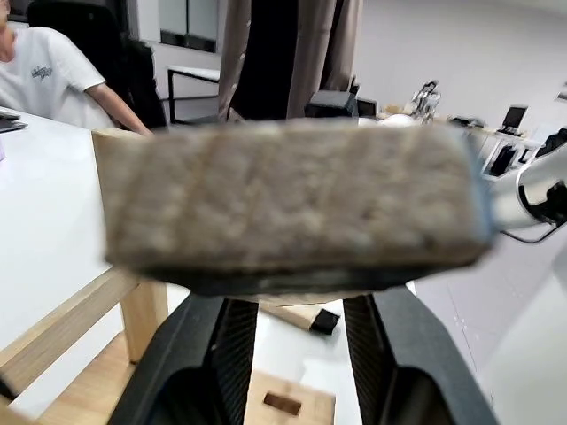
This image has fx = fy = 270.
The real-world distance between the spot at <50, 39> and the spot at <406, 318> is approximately 1379 mm.
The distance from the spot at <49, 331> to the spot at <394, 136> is 203 mm.
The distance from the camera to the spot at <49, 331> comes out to 152 mm.
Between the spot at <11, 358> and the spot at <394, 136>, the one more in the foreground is the spot at <394, 136>.
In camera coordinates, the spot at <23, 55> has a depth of 894 mm.
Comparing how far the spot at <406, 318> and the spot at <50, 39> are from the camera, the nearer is the spot at <406, 318>.
